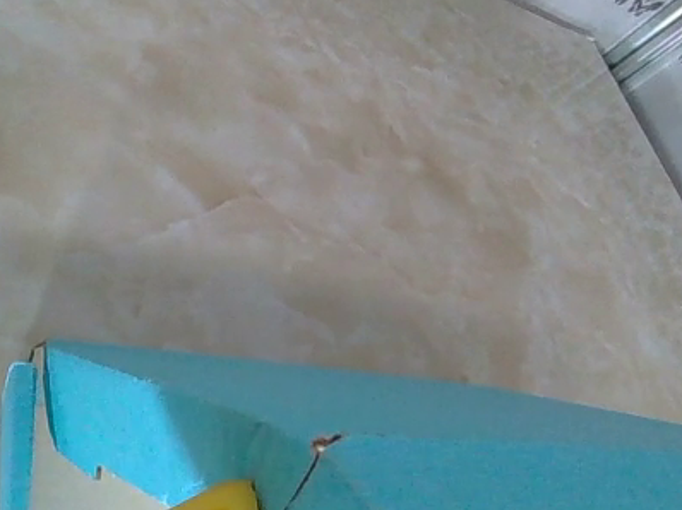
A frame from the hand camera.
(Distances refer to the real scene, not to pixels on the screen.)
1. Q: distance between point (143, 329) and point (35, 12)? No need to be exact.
6 inches
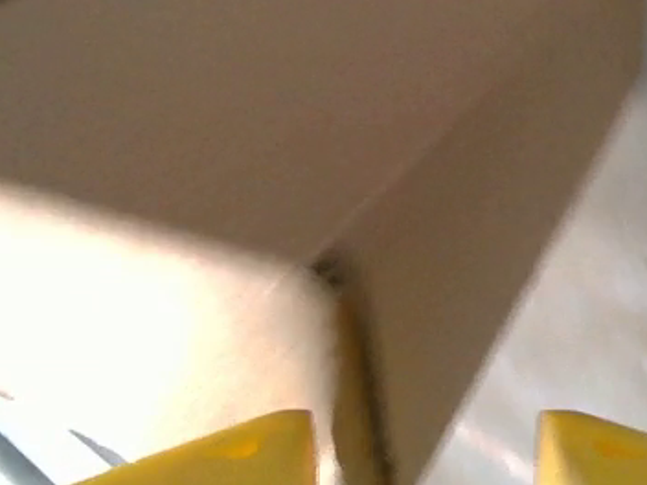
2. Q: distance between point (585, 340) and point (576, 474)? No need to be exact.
6 inches
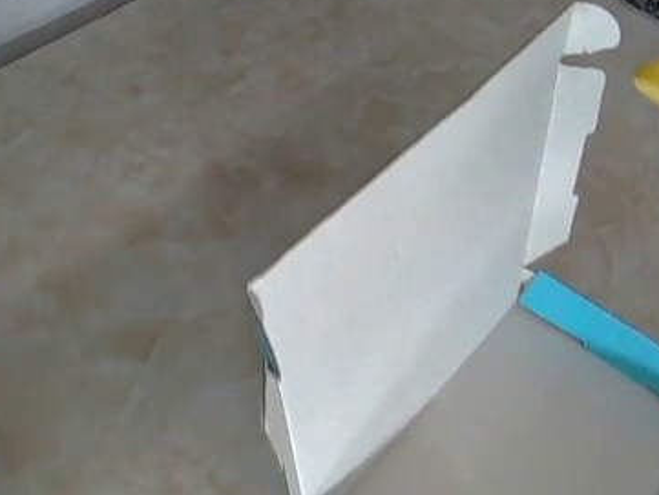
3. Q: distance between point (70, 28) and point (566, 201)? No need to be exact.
16 inches
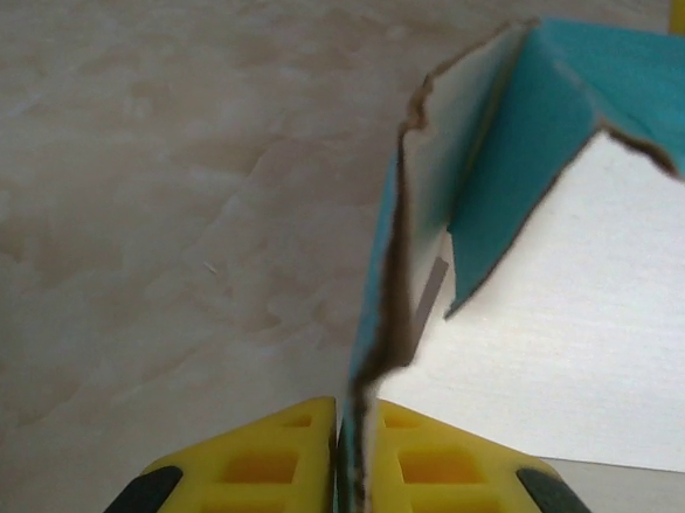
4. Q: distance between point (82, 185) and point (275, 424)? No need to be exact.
7 inches
